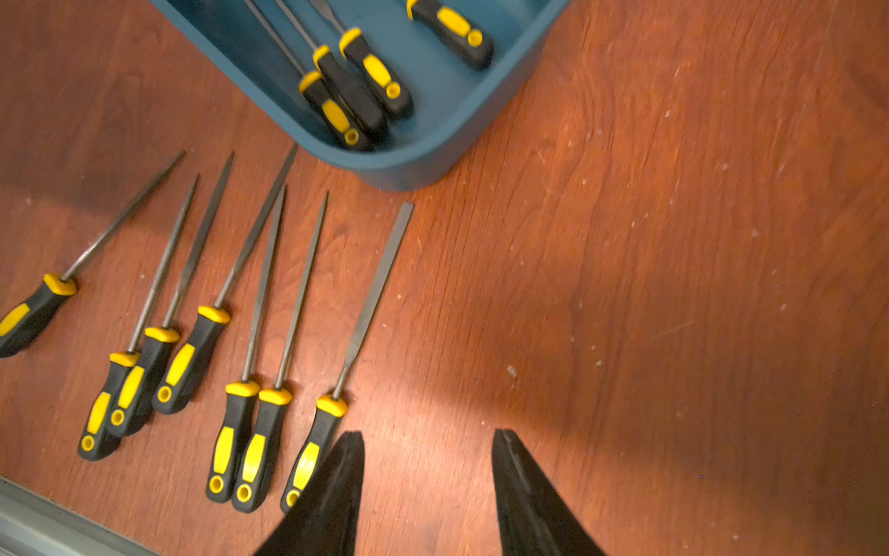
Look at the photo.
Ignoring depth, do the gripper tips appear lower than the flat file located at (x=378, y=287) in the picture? Yes.
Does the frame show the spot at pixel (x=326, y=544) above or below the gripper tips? Below.
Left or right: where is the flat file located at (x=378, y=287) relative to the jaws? Left.
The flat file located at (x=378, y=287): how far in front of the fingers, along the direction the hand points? 10.5 centimetres.
